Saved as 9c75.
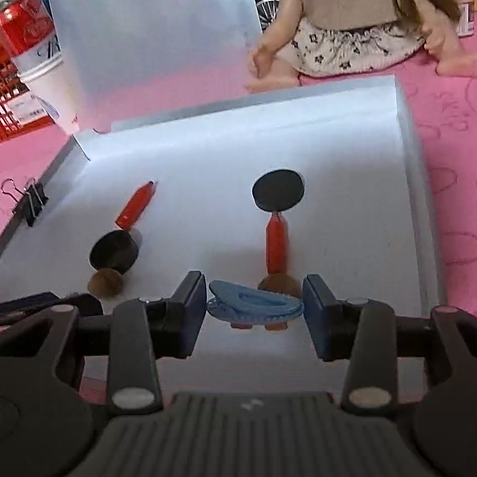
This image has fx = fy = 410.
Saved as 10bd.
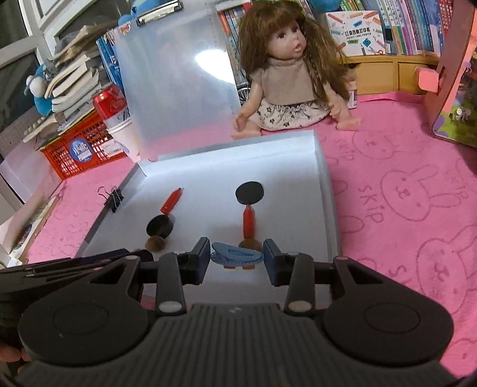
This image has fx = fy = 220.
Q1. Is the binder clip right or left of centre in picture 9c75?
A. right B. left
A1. B. left

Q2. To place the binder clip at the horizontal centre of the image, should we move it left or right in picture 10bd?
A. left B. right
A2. B. right

